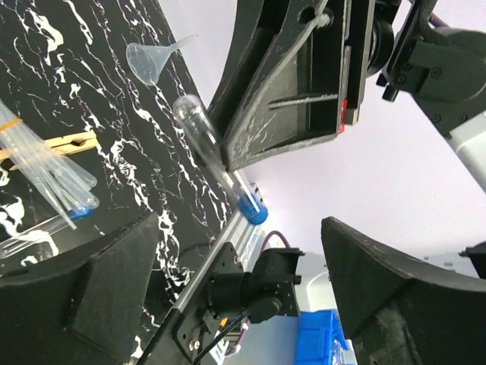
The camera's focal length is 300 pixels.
Question: To set a block down between the funnel at (148, 61) and the pipettes at (46, 179) in the image, which side of the funnel at (148, 61) should it go on, right or left?
Answer: left

Question: For an arm entering from the right edge of the camera's view, which of the funnel at (148, 61) or the pipettes at (46, 179) is first in line?
Answer: the funnel

Question: If a function returns true when its first argument is nearer the camera, does `check(the funnel at (148, 61), the pipettes at (46, 179))` return true?
Answer: no

Question: With only the camera's flash as light, would the pipettes at (46, 179) receive more flash light than the funnel at (148, 61)?
Answer: yes

